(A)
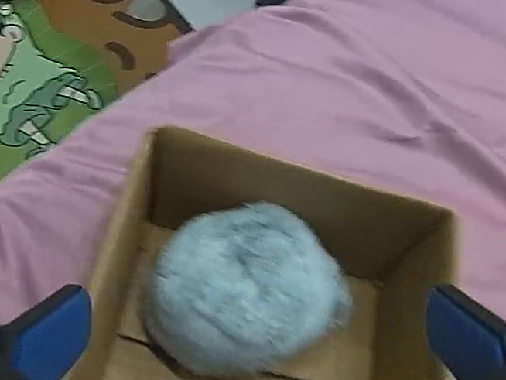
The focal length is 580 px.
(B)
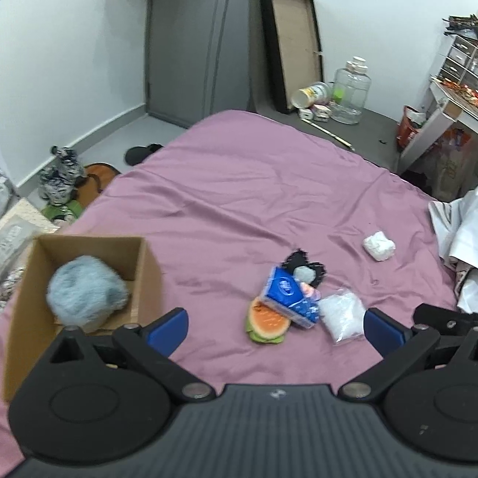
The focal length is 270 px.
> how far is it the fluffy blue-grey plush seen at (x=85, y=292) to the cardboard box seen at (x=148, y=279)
about 7.2 centimetres
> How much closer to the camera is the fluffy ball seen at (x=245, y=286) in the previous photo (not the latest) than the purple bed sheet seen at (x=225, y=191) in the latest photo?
19.5 centimetres
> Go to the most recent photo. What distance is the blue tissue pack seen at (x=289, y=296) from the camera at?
about 30.5 centimetres
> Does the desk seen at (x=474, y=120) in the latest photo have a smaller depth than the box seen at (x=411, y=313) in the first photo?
nope
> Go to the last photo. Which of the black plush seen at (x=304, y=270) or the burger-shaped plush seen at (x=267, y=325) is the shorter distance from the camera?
the burger-shaped plush
